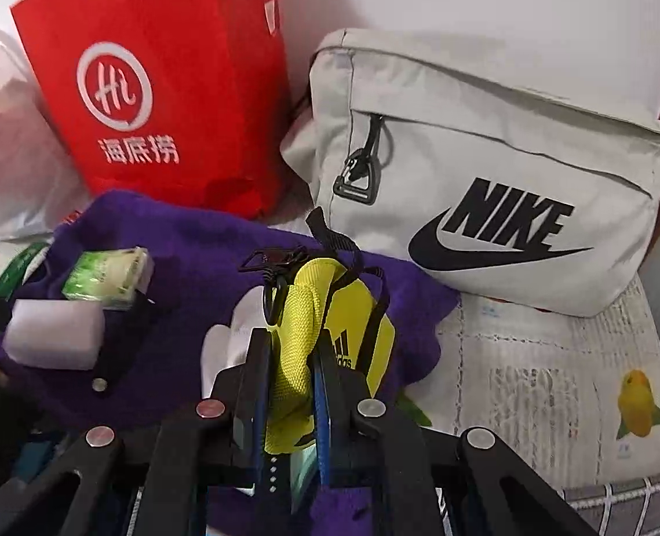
Prompt: What's the camera's distance to the point at <380, 266>? Roughly is fine. Don't use digits.
Response: twenty-six centimetres

Prompt: Estimate how far the point at <19, 447> lies from the point at <205, 237> in the physical scene. Roughly is fine. Don't use digits.
Response: twenty-five centimetres

Prompt: Could you estimate how far the point at <352, 382> is from the camera? Roughly is fine. Don't use digits.
Response: nine centimetres

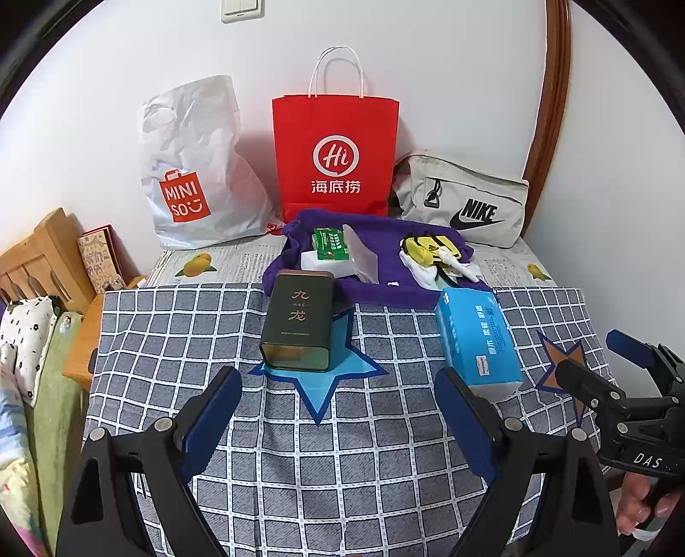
Prompt: What's the camera's distance to the point at <235, 186>? Roughly is fine. Don't use digits.
Response: forty-one centimetres

Prompt: Estimate how far the point at <235, 186> lies from the point at <266, 468> in the physical scene. Roughly is fine. Don't use digits.
Response: forty-three centimetres

Prompt: Could you estimate how far the point at <554, 332> is from the camera? Roughly is fine. Don't use digits.
Response: thirty-seven centimetres

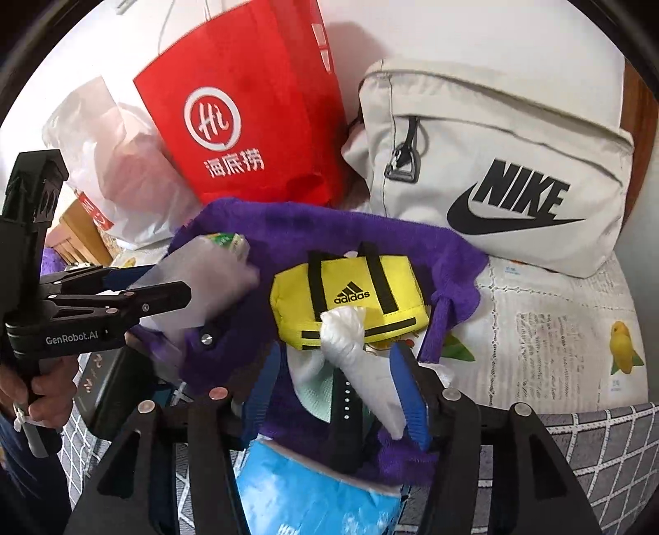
Prompt: What's the camera's distance to the point at <513, 276>? Roughly is fine. Don't use digits.
Response: twenty-one centimetres

Prompt: Estimate how far the point at <418, 423> lies from the point at <307, 458> in the physical scene. Roughly is fine. Don't use digits.
Response: eight centimetres

Prompt: Could you estimate how far the point at <418, 423> is from the camera? Roughly is fine. Don't use digits.
Response: seven centimetres

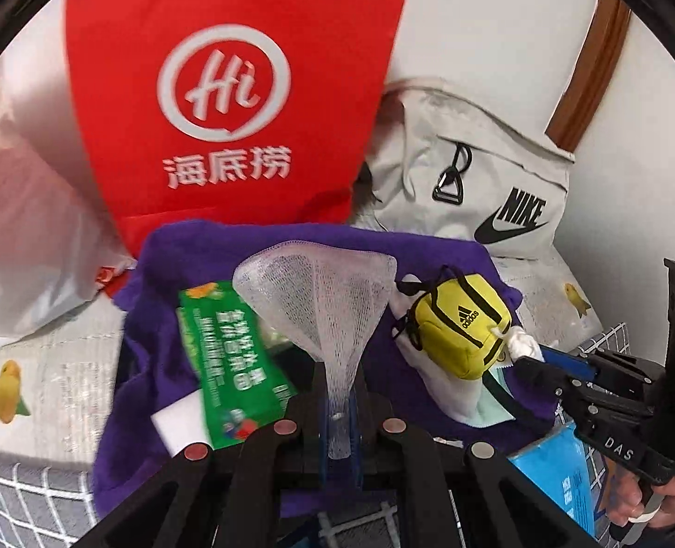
Prompt: What's the camera's distance to the point at <177, 293>? Roughly is fine. Don't use digits.
Response: twenty centimetres

Prompt: Estimate how far the point at <370, 245> lies from the point at <296, 507> in the physical scene. Roughly is fine. Don't use digits.
Response: twenty-one centimetres

Prompt: Could you estimate how far the point at <290, 70> is from the camera? Roughly is fine. Don't use digits.
Response: fifteen centimetres

